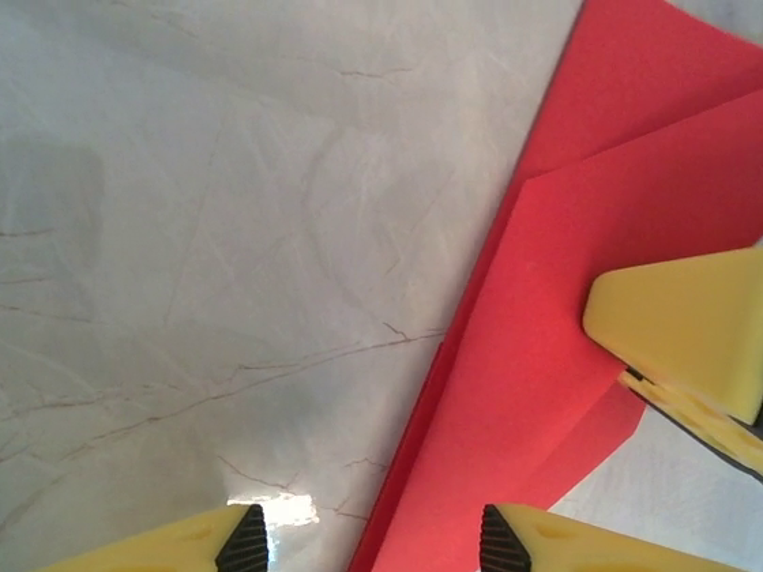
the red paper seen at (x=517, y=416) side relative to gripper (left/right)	Right
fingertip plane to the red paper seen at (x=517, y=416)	4 centimetres
